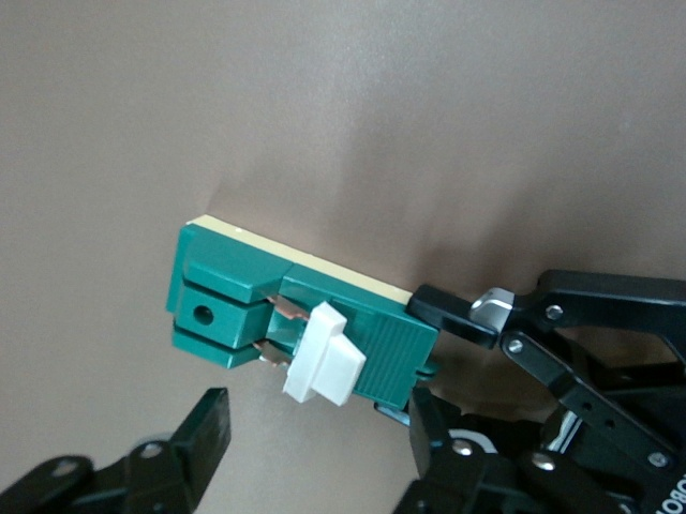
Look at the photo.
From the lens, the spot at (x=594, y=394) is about 14.3 cm away.
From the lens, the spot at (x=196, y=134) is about 18.8 cm away.
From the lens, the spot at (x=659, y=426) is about 14.0 cm away.
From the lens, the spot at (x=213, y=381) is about 22.8 cm away.
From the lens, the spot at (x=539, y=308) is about 15.1 cm away.
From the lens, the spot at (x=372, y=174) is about 17.8 cm away.
